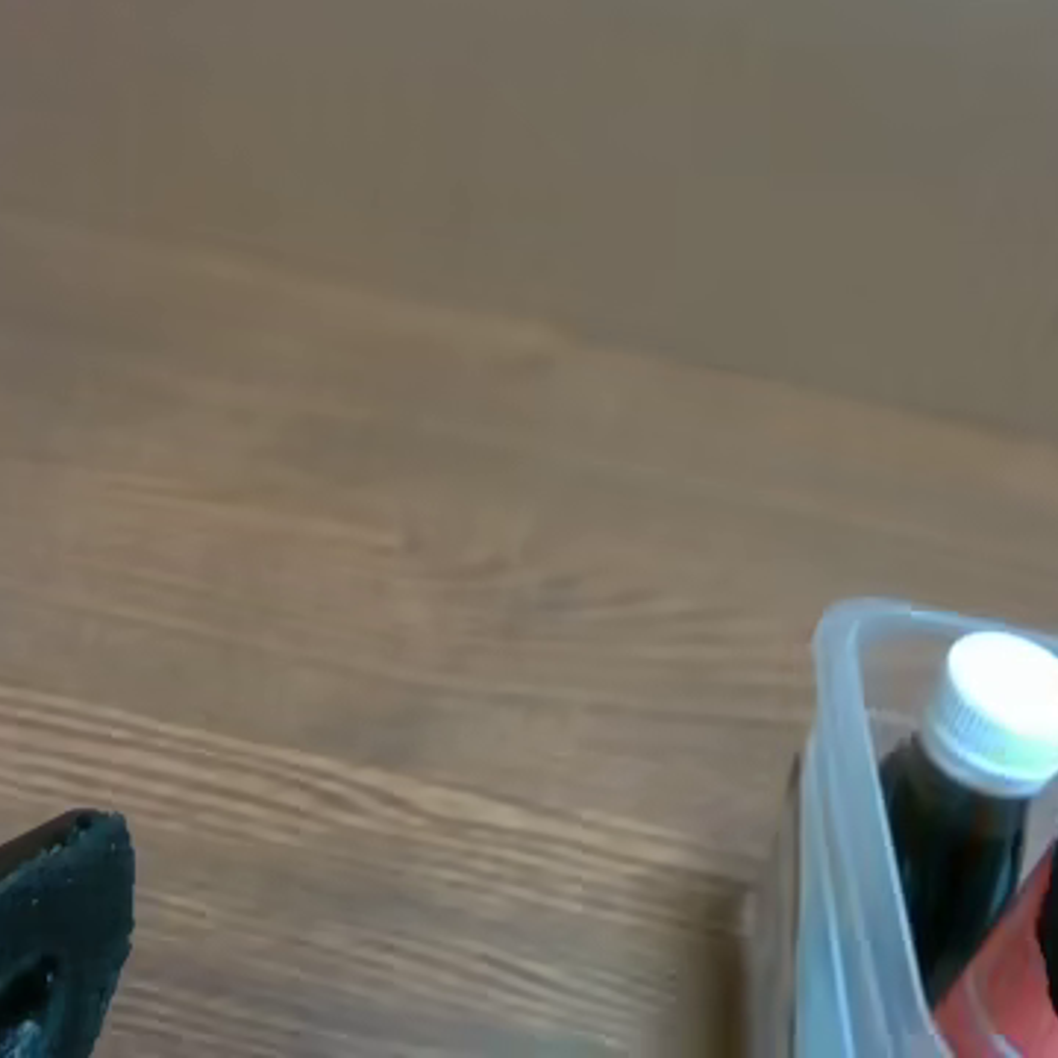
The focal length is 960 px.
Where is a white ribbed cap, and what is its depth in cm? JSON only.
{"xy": [1009, 709], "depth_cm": 19.0}
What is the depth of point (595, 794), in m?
0.299
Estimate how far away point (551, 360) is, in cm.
56.1
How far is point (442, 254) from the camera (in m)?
0.584
